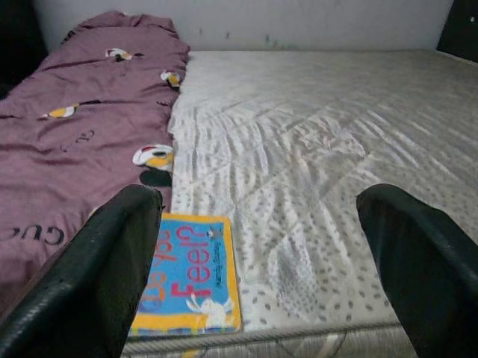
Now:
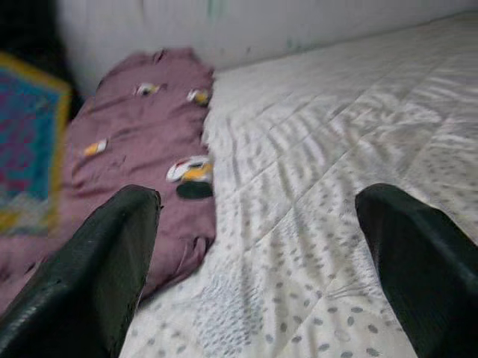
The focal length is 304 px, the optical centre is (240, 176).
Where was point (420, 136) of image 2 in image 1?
[346, 165]
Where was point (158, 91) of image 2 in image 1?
[131, 60]
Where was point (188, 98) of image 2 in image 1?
[161, 78]
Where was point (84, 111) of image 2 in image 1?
[50, 64]
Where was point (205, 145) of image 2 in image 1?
[171, 133]
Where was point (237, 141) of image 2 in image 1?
[200, 134]
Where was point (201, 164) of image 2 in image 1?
[164, 153]
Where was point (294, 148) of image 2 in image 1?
[247, 154]
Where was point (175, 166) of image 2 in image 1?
[141, 151]
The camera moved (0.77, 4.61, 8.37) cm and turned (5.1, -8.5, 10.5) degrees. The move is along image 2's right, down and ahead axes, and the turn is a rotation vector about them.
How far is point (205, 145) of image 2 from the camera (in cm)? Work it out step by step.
Match in image 1: (171, 133)
Lens distortion: small
With the camera's turn undone = (171, 133) rotated by (-5.1, 8.5, -10.5) degrees = (213, 170)
Shift in y = 170 − 145 = 25 px
Pixels from centre = 170 − 176 = -6 px
Depth = (focal length × move down − pixels from centre × move ahead) / shift = (304 × 4.61 − (-6) × 8.37) / 25 = (1401.44 − (-50.22)) / 25 = 1451.66 / 25 = 58.1 cm
